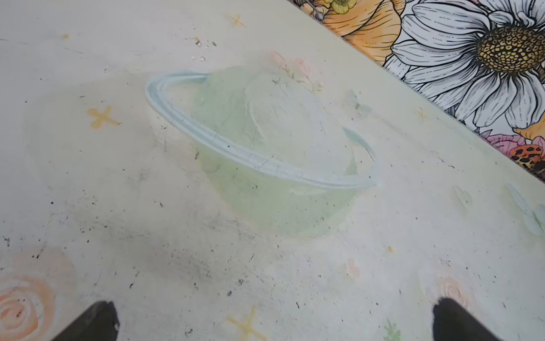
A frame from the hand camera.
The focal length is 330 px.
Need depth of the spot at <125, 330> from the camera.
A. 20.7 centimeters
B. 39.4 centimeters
A
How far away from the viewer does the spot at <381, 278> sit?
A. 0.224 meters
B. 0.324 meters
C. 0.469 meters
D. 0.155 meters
B
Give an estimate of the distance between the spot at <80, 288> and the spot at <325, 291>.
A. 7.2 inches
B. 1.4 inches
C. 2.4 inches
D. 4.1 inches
A
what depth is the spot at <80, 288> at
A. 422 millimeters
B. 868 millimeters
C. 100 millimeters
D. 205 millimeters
D
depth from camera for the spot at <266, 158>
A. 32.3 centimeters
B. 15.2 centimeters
A
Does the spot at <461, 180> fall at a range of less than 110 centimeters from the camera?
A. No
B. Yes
B
